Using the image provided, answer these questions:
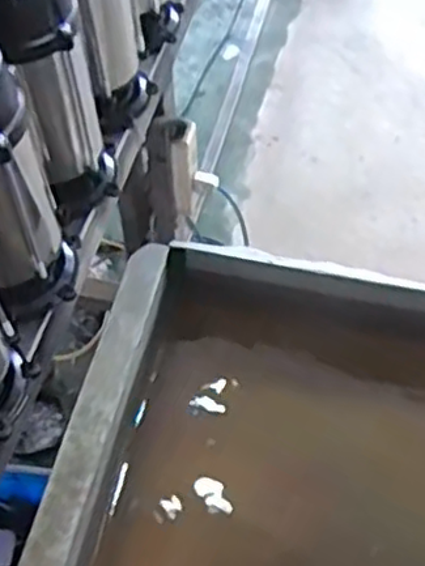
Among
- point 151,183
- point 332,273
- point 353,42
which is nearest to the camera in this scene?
point 332,273

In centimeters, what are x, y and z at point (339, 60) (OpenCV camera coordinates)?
(38.5, -66.3, 243.4)

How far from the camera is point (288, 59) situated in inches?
97.71

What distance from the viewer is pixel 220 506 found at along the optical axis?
0.862 metres

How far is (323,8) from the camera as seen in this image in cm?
261.5

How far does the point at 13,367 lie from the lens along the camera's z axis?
2.740 feet

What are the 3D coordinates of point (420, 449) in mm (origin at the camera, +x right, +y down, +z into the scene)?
(269, 215, 988)

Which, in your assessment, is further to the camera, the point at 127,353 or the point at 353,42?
the point at 353,42

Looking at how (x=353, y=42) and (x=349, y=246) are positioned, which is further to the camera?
(x=353, y=42)

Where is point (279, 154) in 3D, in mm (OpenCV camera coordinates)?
(189, -354, 2246)

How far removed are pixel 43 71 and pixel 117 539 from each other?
0.522m

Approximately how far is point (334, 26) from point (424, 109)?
0.422 m

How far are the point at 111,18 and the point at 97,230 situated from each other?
252 millimetres

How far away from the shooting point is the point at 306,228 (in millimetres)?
2012

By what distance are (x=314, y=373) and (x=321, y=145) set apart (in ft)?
4.508

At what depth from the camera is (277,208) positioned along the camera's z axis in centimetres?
208.0

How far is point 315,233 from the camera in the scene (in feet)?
6.557

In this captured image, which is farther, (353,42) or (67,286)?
(353,42)

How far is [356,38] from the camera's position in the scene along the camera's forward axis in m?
2.504

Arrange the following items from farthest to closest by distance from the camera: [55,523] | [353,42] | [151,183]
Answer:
[353,42]
[151,183]
[55,523]

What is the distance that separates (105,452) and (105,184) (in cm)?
35.3

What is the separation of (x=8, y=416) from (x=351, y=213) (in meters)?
1.385

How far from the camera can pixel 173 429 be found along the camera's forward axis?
0.939 metres
